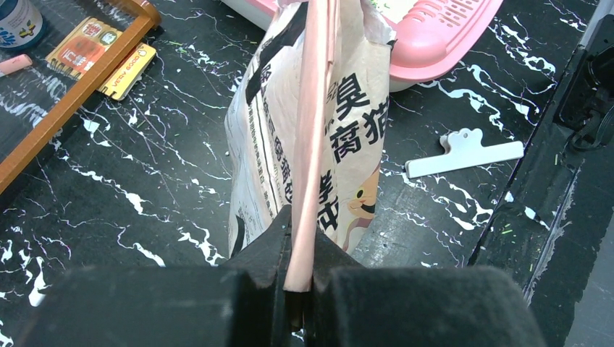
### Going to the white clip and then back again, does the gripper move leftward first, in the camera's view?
no

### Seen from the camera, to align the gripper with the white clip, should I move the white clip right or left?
left

